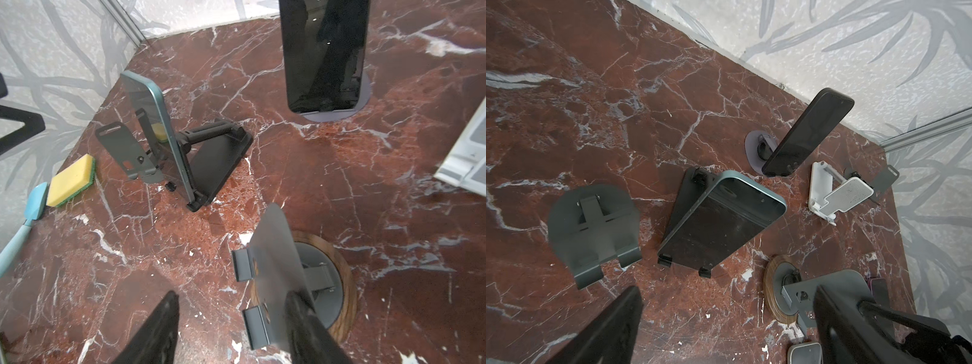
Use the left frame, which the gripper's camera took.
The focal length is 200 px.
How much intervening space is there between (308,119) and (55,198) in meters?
0.509

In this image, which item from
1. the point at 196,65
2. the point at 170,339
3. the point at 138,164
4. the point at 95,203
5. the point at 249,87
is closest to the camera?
the point at 170,339

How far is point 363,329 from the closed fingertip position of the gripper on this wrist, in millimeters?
147

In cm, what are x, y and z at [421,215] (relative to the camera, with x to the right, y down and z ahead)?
(15.5, 2.8, 19.1)

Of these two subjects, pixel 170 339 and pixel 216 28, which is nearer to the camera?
pixel 170 339

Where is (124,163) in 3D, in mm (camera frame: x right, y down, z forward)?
(-185, -26, 306)

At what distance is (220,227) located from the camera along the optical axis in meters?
0.259

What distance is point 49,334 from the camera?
0.296 meters

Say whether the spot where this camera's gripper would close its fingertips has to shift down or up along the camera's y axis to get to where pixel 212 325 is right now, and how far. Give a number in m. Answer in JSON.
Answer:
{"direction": "down", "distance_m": 0.094}

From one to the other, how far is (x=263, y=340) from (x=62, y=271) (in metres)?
0.387

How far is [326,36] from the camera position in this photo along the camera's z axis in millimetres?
192

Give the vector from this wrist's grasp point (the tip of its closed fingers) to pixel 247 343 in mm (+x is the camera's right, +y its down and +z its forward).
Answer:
(12, 96, 106)

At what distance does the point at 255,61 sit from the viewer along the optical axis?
14.13 inches

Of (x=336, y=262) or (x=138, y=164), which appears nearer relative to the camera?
(x=336, y=262)

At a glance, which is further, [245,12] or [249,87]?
[245,12]

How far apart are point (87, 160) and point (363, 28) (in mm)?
500

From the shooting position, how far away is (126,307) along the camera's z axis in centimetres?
26.5

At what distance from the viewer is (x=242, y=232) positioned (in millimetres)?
246

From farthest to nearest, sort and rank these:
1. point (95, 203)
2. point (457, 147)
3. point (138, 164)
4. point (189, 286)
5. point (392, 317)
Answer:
point (95, 203) → point (138, 164) → point (189, 286) → point (457, 147) → point (392, 317)

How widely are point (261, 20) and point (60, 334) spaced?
605mm

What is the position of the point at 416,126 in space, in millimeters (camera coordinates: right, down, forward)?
(175, -53, 222)

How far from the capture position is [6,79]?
44.0cm

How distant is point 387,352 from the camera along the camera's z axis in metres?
0.165

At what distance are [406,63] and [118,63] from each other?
728 mm

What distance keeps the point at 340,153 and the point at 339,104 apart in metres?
0.050

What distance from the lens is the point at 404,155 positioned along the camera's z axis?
8.48 inches

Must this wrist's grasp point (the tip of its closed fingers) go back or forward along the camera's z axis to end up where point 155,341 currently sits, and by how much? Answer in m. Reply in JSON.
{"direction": "back", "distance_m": 0.029}
